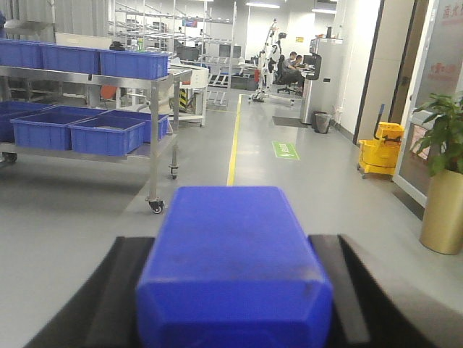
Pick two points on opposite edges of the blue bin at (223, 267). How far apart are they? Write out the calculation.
Actual size: about 4.0 cm
Edge pixels: (145, 267), (322, 267)
Size in pixels = 322 - 145 = 177 px
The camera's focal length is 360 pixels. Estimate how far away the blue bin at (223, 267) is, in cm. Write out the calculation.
Distance from the camera = focal length * actual size / size in pixels = 360 * 4.0 / 177 = 8.1 cm
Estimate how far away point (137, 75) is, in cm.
215.1
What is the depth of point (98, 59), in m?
2.124
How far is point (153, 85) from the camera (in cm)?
216.1
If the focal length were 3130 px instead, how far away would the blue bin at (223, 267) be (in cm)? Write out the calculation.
Distance from the camera = focal length * actual size / size in pixels = 3130 * 4.0 / 177 = 70.7 cm
